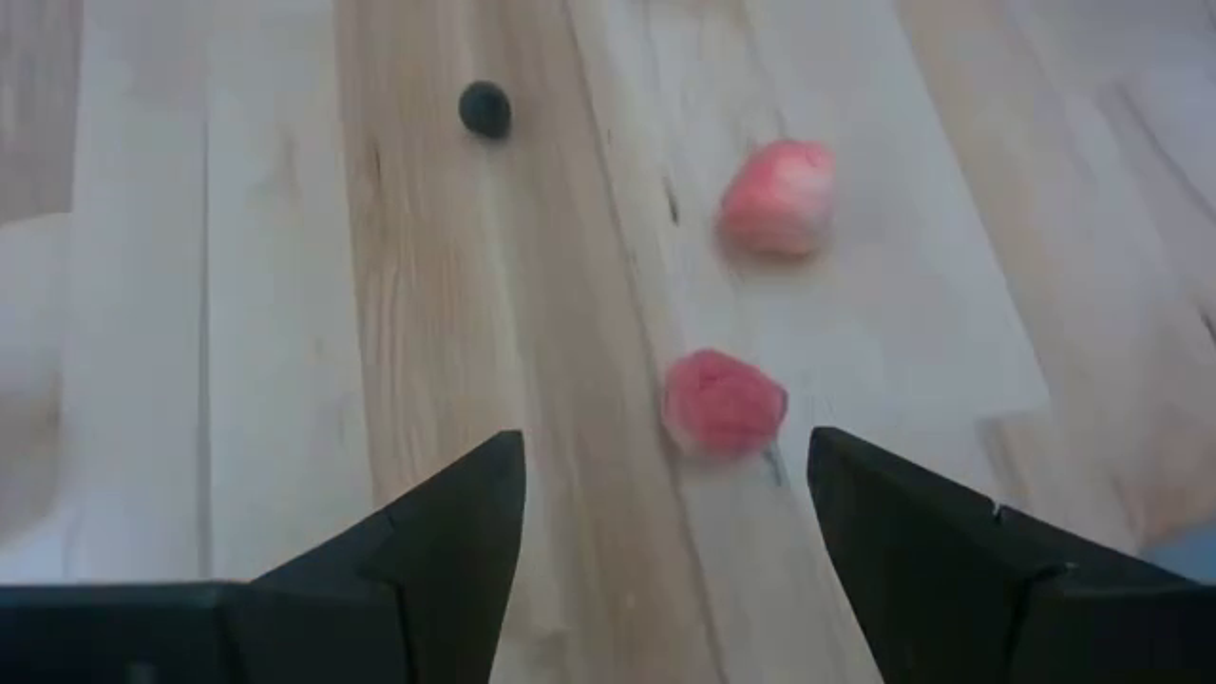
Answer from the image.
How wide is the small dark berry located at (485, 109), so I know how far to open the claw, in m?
about 0.015 meters
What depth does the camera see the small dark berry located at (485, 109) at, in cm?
about 18.0 centimeters
